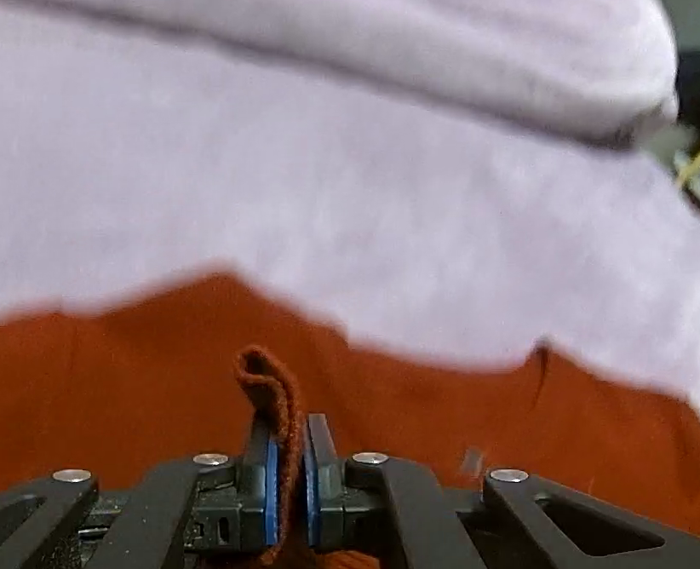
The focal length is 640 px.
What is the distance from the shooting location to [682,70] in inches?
80.02

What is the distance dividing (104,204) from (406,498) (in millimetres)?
277

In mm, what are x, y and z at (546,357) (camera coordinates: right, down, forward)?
(116, 42, 361)

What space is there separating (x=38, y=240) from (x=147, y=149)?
113 millimetres

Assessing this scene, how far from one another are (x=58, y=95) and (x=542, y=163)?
0.47 meters

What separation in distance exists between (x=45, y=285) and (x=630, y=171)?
2.373 feet

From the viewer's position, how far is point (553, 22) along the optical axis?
693 millimetres

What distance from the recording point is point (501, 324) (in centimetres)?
39.0

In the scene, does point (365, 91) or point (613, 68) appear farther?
point (613, 68)

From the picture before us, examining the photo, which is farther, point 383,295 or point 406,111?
point 406,111

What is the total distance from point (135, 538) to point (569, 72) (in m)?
0.71

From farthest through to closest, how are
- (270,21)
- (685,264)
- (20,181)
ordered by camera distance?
1. (685,264)
2. (270,21)
3. (20,181)

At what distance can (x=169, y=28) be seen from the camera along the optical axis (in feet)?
1.62

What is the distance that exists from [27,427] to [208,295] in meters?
0.09

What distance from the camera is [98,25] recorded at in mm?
467

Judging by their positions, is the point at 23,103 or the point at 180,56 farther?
the point at 180,56

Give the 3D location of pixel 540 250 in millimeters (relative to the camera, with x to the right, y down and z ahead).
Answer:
(150, -27, 487)

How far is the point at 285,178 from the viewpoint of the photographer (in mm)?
408

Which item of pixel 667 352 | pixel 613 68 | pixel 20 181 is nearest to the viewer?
pixel 20 181

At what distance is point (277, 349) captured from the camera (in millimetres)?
253

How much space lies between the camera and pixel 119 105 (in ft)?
1.29

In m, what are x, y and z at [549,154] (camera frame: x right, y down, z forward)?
(0.219, -0.139, 0.661)

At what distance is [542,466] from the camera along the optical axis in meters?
0.30
